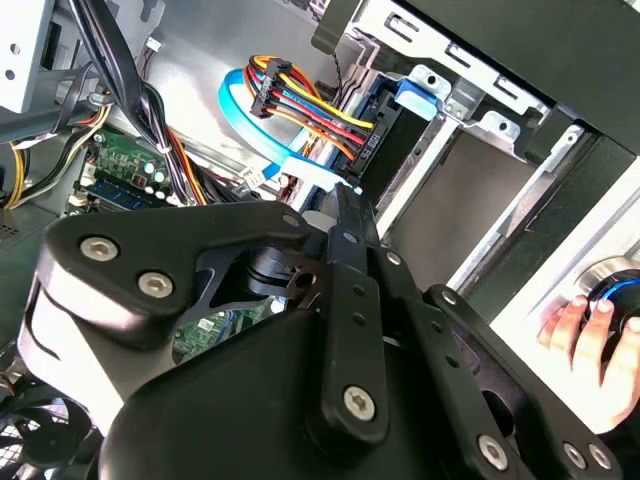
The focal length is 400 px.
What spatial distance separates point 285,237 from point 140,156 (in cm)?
25.0

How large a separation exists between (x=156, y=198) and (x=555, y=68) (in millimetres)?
281

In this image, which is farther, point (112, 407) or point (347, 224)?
point (347, 224)

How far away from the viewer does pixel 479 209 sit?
0.739 ft

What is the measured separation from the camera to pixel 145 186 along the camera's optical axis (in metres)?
0.312

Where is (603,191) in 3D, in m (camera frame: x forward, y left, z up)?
(0.157, -0.114, 0.019)

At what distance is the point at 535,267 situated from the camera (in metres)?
0.171

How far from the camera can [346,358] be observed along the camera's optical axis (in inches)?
2.85

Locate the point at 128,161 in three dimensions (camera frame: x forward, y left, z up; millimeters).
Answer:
(312, 151, 60)

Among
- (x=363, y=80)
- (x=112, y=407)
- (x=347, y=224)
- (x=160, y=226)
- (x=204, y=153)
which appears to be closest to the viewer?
(x=112, y=407)

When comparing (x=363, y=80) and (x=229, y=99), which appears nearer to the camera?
(x=229, y=99)

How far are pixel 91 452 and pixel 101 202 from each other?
0.203 meters

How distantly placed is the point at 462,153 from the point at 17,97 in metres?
0.255

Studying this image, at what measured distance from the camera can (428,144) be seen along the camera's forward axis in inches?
6.75

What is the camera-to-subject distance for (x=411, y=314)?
9.6cm

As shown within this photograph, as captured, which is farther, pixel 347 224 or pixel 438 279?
pixel 438 279

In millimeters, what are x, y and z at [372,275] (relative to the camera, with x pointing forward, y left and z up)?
(119, -16, -11)

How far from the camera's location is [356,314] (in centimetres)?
8.6

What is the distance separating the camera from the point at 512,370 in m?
0.098

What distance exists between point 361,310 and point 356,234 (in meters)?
0.043

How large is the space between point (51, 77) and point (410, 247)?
25.2 cm

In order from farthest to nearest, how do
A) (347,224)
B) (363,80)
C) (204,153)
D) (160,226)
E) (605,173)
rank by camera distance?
(204,153), (363,80), (605,173), (347,224), (160,226)

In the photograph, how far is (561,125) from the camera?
15.1cm
